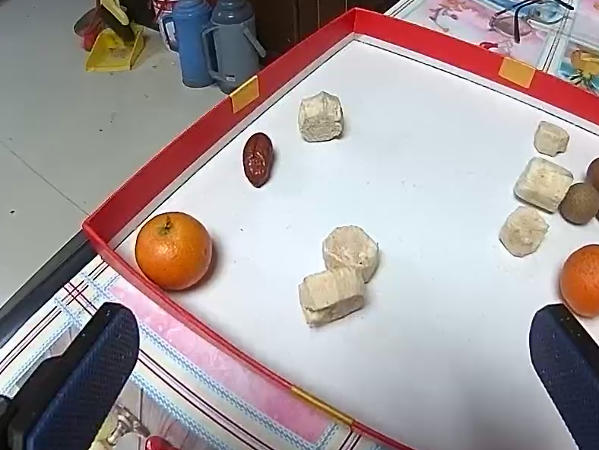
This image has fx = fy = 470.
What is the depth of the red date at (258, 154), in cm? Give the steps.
True size ≈ 3.0 cm
Opposite edges: (258, 132), (258, 187)
Size in pixels = 187 - 132 = 55 px
Depth = focal length · true size / size in pixels = 470 · 3.0 / 55 = 25.6 cm
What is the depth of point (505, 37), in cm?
40.3
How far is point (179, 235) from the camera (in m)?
0.189
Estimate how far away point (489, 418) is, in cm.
16.3
